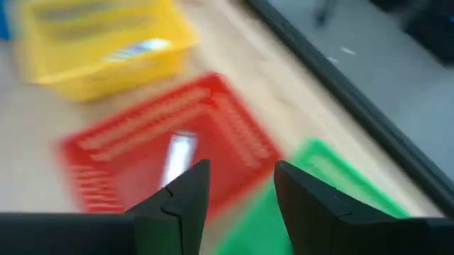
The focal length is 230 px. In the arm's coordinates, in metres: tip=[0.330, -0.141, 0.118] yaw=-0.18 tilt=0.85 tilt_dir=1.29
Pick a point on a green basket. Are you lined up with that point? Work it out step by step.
Green basket: pixel (257, 236)
Where the gripper would land if lowered vertically: (221, 208)
Error right in the picture ≈ 0.028 m
Error up in the picture ≈ -0.025 m
Picture right, in the arm's axes = (cos(yaw), sin(yaw)) = (cos(-0.18), sin(-0.18)) = (0.984, -0.179)
Picture up, in the arm's axes = (-sin(yaw), cos(yaw)) = (0.179, 0.984)
Move = error right · picture right + error up · picture up = 0.028 · (0.984, -0.179) + (-0.025) · (0.179, 0.984) = (0.023, -0.030) m
New position = tip + move = (0.330, -0.141) + (0.023, -0.030) = (0.353, -0.171) m
Length of the move = √(0.023² + (-0.030)²) = 0.038 m
Lined up (within 0.02 m)? 0.038 ≥ 0.02, so no
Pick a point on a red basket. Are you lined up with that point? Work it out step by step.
Red basket: pixel (114, 154)
Where the gripper would land if lowered vertically: (221, 208)
Error right in the picture ≈ -0.104 m
Error up in the picture ≈ 0.045 m
Picture right, in the arm's axes = (cos(yaw), sin(yaw)) = (cos(-0.18), sin(-0.18)) = (0.984, -0.179)
Picture up, in the arm's axes = (-sin(yaw), cos(yaw)) = (0.179, 0.984)
Move = error right · picture right + error up · picture up = -0.104 · (0.984, -0.179) + 0.045 · (0.179, 0.984) = (-0.094, 0.063) m
New position = tip + move = (0.330, -0.141) + (-0.094, 0.063) = (0.236, -0.078) m
Length of the move = √((-0.094)² + 0.063²) = 0.113 m
Lined up (within 0.02 m)? 0.113 ≥ 0.02, so no
